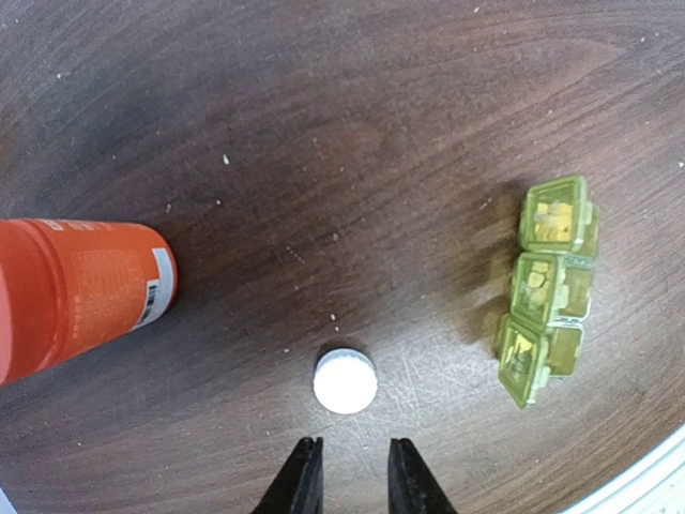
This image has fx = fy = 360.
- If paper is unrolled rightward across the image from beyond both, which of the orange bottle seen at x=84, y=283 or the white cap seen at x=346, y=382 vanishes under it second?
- The white cap
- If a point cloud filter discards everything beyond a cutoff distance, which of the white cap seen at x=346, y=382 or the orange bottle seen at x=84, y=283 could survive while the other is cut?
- The orange bottle
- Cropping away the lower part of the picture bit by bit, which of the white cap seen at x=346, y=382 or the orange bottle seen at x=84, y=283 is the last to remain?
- The orange bottle
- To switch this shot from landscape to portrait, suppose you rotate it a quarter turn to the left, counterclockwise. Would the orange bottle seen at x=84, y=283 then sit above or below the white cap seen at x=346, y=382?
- Below
